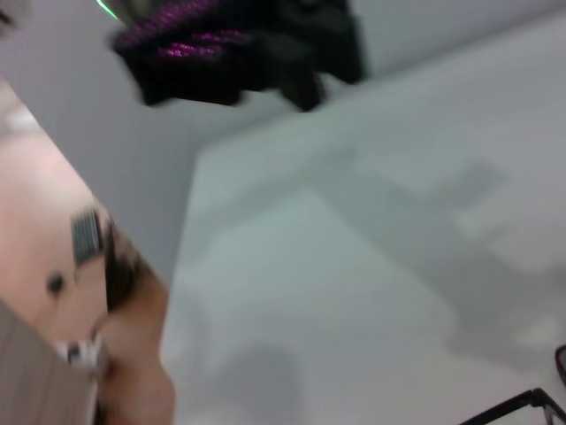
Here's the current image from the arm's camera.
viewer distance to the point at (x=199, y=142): 77.9 cm
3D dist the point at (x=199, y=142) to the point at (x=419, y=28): 33.7 cm
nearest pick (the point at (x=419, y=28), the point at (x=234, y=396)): the point at (x=234, y=396)
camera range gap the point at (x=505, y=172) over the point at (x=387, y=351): 9.6 cm
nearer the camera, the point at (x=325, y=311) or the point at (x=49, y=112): the point at (x=325, y=311)
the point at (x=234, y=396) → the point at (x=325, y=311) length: 9.4 cm
